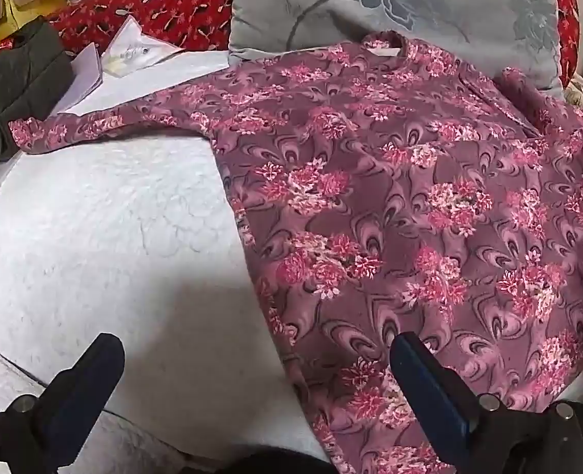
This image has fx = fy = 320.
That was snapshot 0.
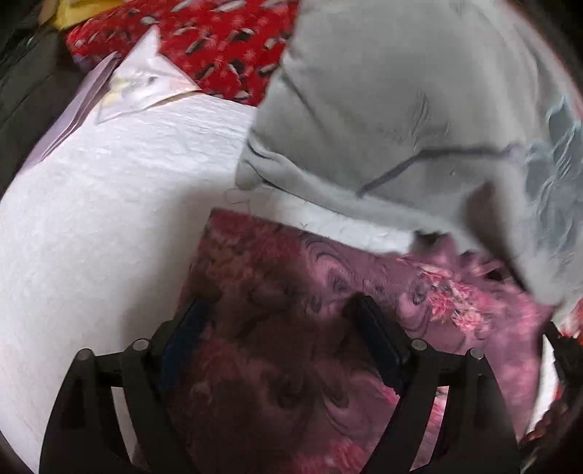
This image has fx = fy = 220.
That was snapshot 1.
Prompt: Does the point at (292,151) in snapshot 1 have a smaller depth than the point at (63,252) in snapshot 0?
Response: yes

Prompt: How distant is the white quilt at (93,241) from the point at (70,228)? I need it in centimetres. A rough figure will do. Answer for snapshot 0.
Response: 4

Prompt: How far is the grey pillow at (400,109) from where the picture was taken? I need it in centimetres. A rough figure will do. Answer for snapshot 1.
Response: 10

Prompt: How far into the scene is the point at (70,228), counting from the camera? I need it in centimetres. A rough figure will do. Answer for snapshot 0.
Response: 24

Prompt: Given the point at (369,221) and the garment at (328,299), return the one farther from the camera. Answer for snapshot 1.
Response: point at (369,221)

